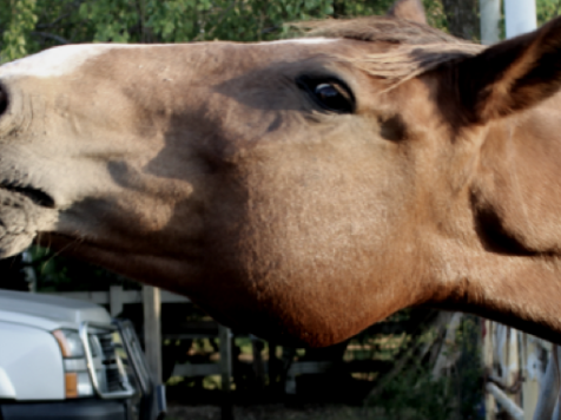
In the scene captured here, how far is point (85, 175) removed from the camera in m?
1.70

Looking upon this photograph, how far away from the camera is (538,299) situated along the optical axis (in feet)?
5.72

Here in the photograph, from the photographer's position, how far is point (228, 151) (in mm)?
1739

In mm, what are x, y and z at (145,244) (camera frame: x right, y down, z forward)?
(-233, 60, 1759)

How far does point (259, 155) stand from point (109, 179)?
26 cm

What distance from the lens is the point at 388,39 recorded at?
1876mm

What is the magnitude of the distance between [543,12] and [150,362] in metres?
4.55

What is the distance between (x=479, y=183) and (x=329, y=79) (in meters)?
0.30

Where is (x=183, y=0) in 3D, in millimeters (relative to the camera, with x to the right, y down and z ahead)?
(-704, -1490, 7437)

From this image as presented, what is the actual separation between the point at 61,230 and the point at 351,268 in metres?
0.50

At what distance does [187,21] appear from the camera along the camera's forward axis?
7.96 meters

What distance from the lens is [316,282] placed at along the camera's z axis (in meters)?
1.74

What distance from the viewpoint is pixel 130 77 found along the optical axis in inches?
69.7

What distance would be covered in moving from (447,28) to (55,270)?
4655 mm

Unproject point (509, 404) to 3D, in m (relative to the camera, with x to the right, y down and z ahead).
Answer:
(1.17, 1.01, 5.41)

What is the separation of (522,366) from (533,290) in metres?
4.05

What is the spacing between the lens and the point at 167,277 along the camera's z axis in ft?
5.86

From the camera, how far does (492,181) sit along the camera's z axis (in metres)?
1.77
